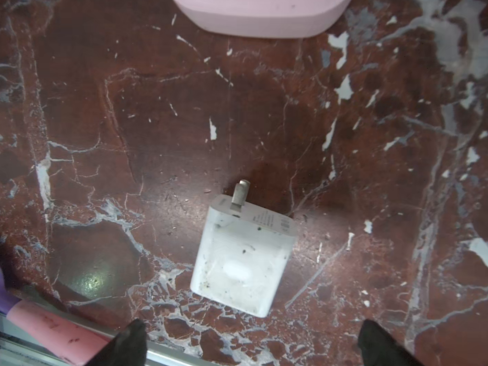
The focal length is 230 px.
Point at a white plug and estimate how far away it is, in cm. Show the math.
Pixel: (242, 254)
Edge pixels: (203, 230), (287, 262)
Apparent size = √((287 - 203)² + (262 - 230)²) = 90 px
True size ≈ 5.2 cm
Depth = focal length · true size / apparent size = 230 · 5.2 / 90 = 13.3 cm
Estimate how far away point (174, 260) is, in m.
0.182
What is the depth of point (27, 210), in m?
0.190
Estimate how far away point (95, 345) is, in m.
0.200
